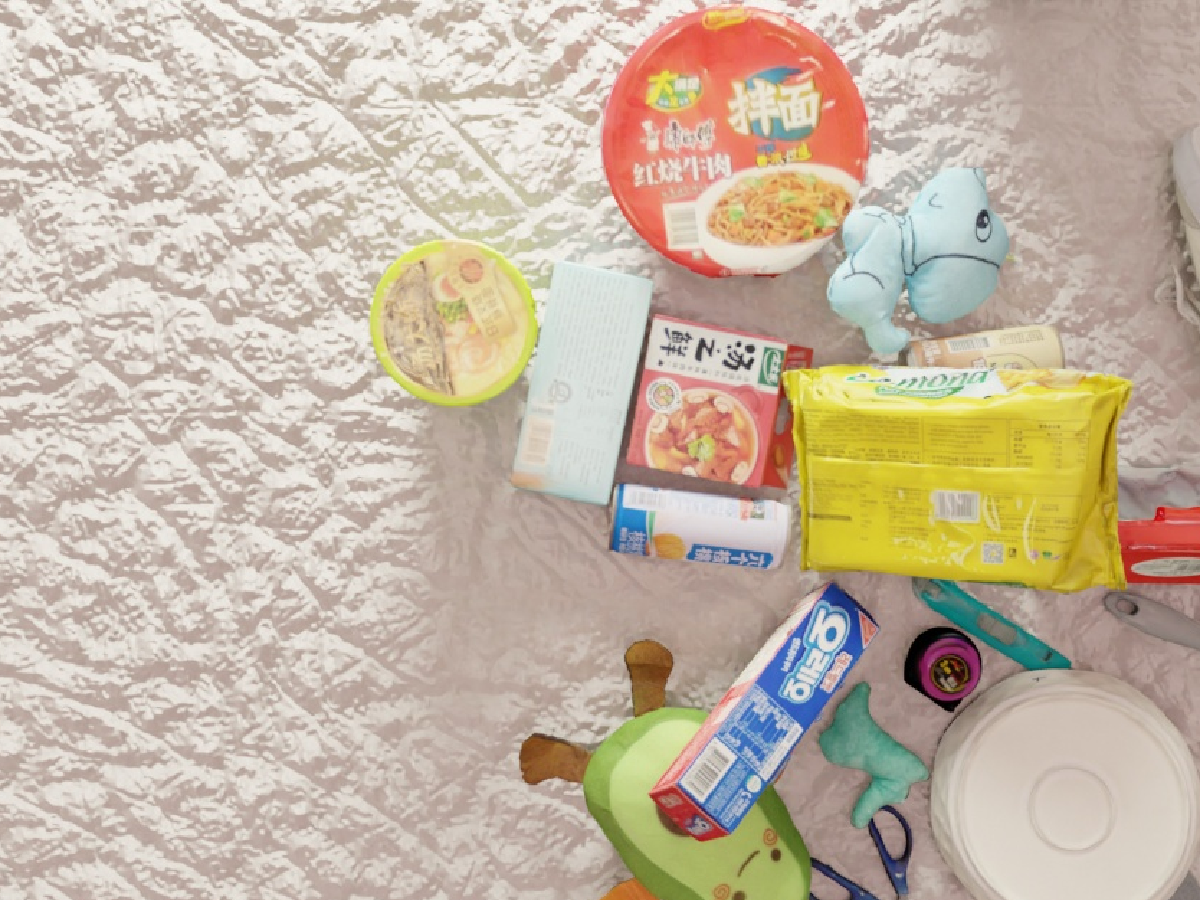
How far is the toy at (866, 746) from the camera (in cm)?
102.4
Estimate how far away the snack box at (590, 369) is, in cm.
98.4
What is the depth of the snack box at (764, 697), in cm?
95.8
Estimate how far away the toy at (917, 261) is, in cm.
97.7
